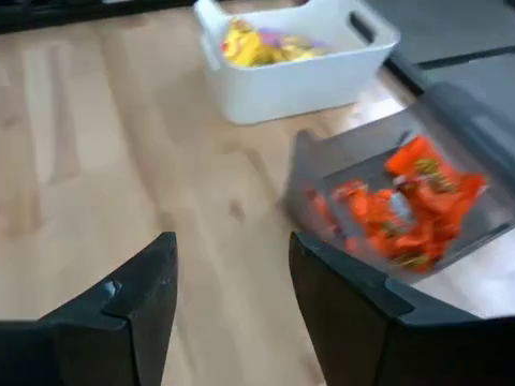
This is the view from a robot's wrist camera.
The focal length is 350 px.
distance from fingertips to the white bin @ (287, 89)? In mm, please. A rough figure will do. Return JSON.
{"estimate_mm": 287}
